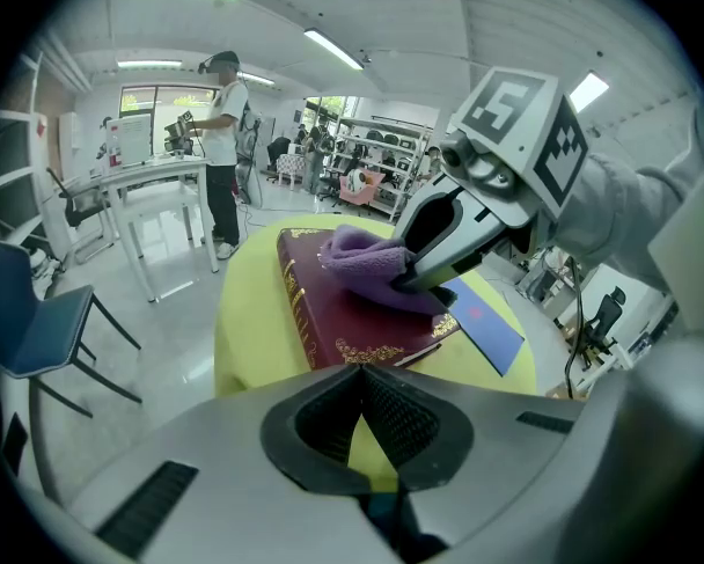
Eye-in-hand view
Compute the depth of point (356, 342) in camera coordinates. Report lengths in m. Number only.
0.127

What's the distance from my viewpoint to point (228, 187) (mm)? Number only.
1112

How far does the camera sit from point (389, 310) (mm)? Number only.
165

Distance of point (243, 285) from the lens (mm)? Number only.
192

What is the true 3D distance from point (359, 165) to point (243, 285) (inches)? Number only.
164.8

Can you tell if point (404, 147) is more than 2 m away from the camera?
yes

